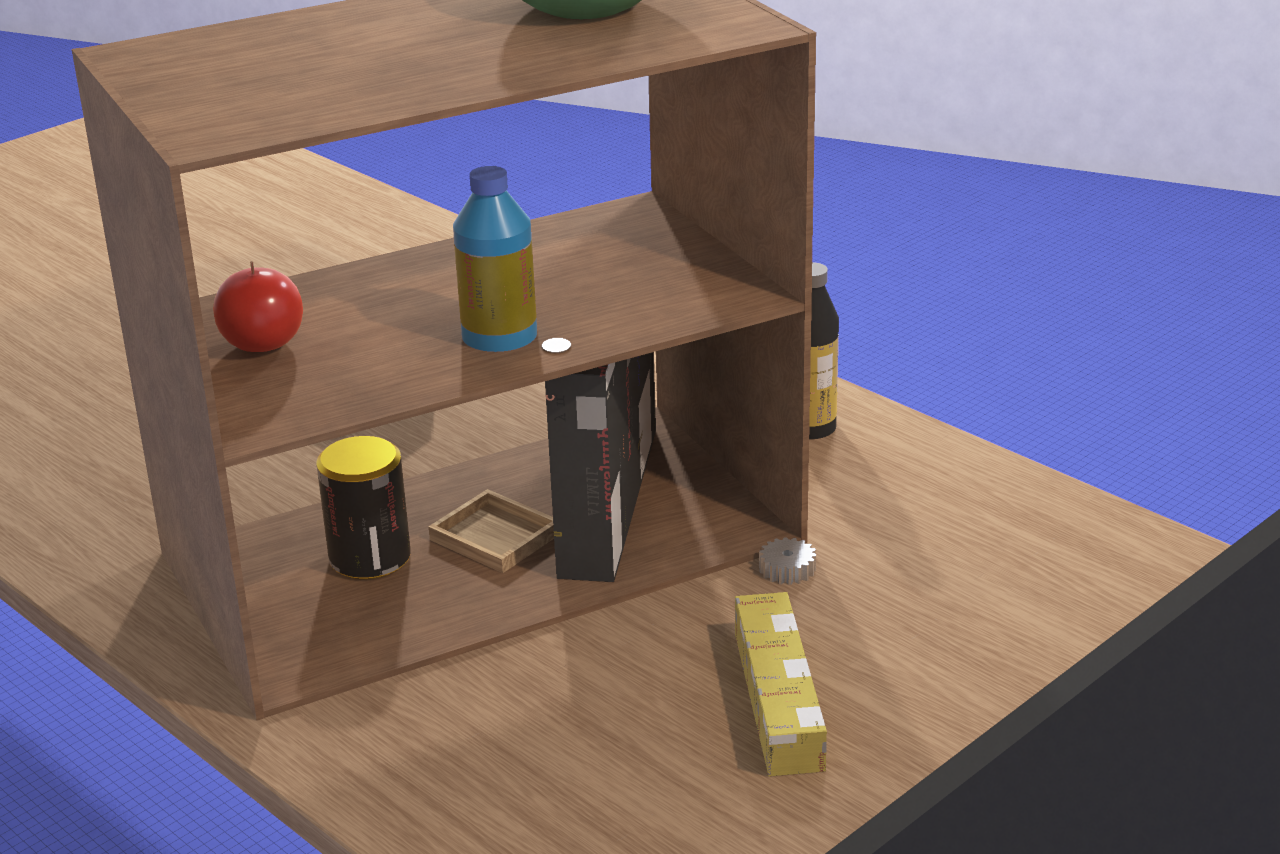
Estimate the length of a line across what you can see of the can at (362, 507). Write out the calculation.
Actual span ≈ 7.2 cm
Edge pixels: (322, 511), (405, 503)
Apparent span = sqrt((405 - 322)^2 + (511 - 503)^2) = 83 px
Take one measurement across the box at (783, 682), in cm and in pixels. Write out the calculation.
Actual span ≈ 5.1 cm
Edge pixels: (749, 691), (810, 676)
Apparent span = sqrt((810 - 749)^2 + (691 - 676)^2) = 63 px
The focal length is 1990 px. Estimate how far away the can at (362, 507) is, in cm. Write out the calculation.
Distance = focal length * actual span / apparent span = 1990 * 7.2 / 83 = 172.6 cm
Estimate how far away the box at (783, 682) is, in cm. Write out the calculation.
Distance = focal length * actual span / apparent span = 1990 * 5.1 / 63 = 161.1 cm
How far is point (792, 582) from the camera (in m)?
1.76
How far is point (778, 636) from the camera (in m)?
1.63
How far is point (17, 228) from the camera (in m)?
2.48
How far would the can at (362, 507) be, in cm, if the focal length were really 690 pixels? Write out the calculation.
Distance = focal length * actual span / apparent span = 690 * 7.2 / 83 = 59.9 cm
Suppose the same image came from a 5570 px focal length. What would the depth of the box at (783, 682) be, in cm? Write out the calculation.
Distance = focal length * actual span / apparent span = 5570 * 5.1 / 63 = 450.9 cm
